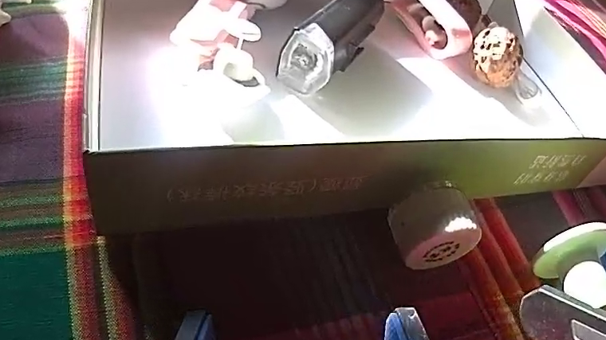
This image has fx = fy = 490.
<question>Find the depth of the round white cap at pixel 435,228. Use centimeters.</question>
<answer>14.2 cm.</answer>
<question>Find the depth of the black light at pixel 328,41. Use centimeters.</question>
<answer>18.3 cm.</answer>
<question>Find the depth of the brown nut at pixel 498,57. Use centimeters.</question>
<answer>22.0 cm.</answer>
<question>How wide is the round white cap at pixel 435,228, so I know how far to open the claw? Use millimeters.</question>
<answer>27 mm.</answer>
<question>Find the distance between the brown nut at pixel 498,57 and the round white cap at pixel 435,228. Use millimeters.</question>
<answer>124 mm.</answer>
